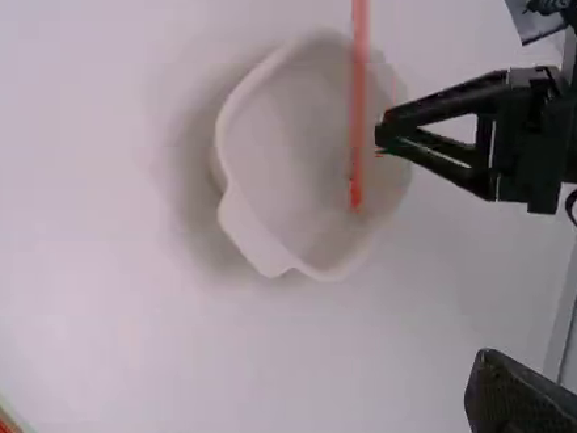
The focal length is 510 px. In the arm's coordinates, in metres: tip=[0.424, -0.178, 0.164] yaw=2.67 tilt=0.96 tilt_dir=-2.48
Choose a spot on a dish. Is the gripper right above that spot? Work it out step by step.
Dish: at (240, 230)
Where the gripper would land: (19, 391)
Error right in the picture ~ 0.104 m
Error up in the picture ~ 0.088 m
Picture right, in the arm's axes = (cos(yaw), sin(yaw)) = (cos(2.67), sin(2.67)) = (-0.891, 0.454)
Picture up, in the arm's axes = (-sin(yaw), cos(yaw)) = (-0.454, -0.891)
Move = error right * picture right + error up * picture up = 0.104 * (-0.891, 0.454) + 0.088 * (-0.454, -0.891) = (-0.133, -0.031) m
New position = tip + move = (0.424, -0.178) + (-0.133, -0.031) = (0.291, -0.209) m
Length of the move = sqrt((-0.133)**2 + (-0.031)**2) = 0.137 m
Lined up (within 0.02 m)? 0.137 >= 0.02, so no
